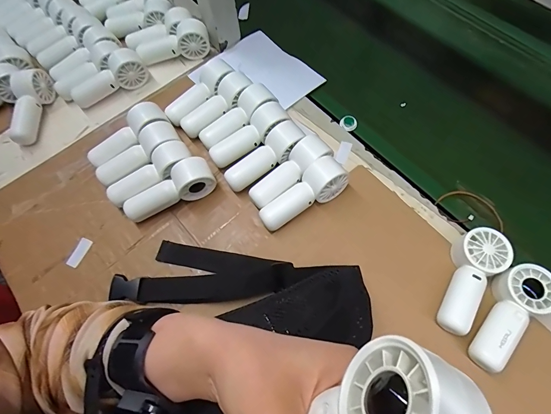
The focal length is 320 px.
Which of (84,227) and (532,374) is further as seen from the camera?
(84,227)

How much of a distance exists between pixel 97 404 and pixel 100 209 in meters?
0.243

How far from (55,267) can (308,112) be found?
379 millimetres

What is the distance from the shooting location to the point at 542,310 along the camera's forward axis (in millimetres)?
301

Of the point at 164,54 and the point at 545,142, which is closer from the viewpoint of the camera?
the point at 545,142

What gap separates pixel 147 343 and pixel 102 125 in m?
0.353

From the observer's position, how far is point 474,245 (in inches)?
12.86

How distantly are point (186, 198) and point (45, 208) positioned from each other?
7.42 inches

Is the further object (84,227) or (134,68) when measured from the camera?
(134,68)

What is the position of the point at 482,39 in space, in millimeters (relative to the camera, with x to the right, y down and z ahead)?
(330, -268, 508)

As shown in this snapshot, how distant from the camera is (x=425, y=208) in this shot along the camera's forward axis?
0.382m

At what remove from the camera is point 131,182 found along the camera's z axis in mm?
391

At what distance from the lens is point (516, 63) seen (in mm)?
470

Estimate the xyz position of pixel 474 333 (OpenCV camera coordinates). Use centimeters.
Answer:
(19.4, 12.4, 31.0)

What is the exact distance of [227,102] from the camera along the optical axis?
419mm

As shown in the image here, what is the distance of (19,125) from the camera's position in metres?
0.456

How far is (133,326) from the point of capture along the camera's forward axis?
0.737 ft

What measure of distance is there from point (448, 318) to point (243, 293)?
0.205 m

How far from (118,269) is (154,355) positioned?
0.200 metres

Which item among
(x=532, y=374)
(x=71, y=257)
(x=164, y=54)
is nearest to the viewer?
(x=532, y=374)

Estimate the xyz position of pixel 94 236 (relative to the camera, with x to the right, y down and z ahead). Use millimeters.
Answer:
(-222, 36, 390)

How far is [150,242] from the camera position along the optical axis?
0.384 m

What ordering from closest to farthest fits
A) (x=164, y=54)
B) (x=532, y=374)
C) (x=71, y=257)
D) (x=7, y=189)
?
(x=532, y=374)
(x=71, y=257)
(x=7, y=189)
(x=164, y=54)
